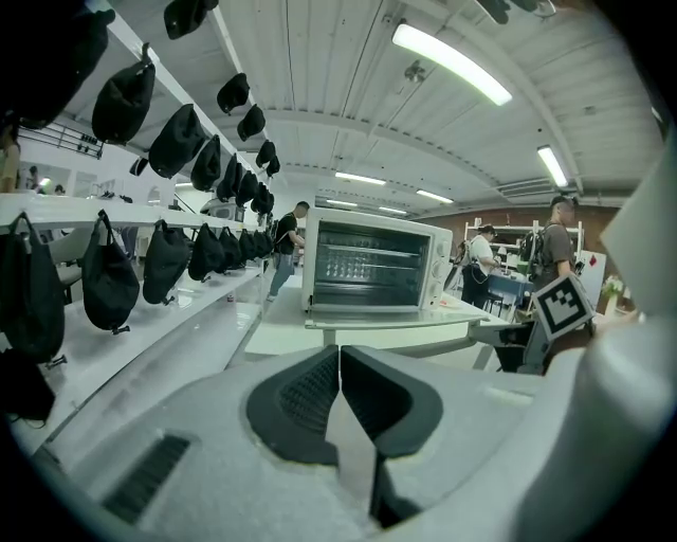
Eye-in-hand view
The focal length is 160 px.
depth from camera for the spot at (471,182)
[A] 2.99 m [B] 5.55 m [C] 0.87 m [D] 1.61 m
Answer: [A] 2.99 m
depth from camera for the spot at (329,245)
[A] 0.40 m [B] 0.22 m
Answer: [A] 0.40 m
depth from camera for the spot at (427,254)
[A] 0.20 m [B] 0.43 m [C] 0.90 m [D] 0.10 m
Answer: [B] 0.43 m
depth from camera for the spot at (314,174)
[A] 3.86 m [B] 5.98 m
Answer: [A] 3.86 m
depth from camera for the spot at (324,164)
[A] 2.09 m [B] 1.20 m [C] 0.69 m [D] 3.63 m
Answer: [D] 3.63 m
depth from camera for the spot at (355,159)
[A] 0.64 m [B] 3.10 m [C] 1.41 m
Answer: [B] 3.10 m
